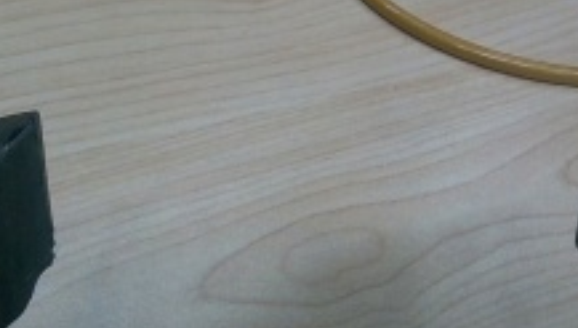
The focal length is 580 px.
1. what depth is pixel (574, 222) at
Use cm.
15.0
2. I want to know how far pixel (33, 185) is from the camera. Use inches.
3.3
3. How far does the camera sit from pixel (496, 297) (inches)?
5.4
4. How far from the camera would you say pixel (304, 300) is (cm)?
13.5
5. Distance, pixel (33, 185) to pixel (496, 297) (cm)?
10.4
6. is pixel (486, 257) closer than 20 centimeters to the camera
yes
